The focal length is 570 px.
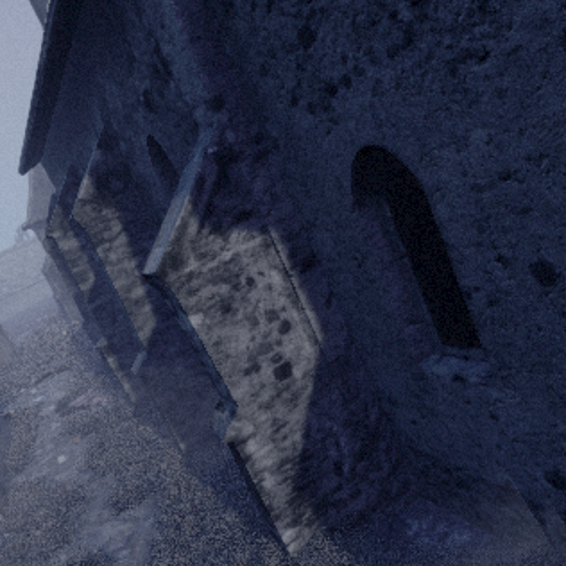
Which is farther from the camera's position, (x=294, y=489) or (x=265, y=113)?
(x=294, y=489)

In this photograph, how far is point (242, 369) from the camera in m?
6.02

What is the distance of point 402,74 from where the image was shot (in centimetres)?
404

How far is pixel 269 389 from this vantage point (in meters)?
6.15

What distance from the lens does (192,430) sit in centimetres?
1018

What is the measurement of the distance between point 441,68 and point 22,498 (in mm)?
12345

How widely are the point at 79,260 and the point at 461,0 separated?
11645 mm

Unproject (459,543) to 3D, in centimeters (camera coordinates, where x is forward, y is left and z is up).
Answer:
(597, -191, -284)

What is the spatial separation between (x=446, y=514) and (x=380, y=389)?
1.68m

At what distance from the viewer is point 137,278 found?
9.80 metres

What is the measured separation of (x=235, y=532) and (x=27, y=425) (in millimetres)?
12494

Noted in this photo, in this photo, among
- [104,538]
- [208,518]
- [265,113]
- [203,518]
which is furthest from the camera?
[104,538]

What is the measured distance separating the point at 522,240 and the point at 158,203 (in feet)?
21.0

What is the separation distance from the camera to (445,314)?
17.0 feet

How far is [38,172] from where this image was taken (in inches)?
1531

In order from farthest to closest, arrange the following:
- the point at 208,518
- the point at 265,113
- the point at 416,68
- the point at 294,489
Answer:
the point at 208,518
the point at 294,489
the point at 265,113
the point at 416,68

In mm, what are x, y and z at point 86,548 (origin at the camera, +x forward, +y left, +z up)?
(9216, 3305, -4505)

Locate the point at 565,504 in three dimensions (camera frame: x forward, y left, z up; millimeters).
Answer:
(4639, -2353, -1861)

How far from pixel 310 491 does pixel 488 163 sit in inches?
166

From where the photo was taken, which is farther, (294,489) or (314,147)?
(294,489)

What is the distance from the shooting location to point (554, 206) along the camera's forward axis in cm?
348

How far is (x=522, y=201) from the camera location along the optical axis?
3657 millimetres

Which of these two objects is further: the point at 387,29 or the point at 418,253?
the point at 418,253
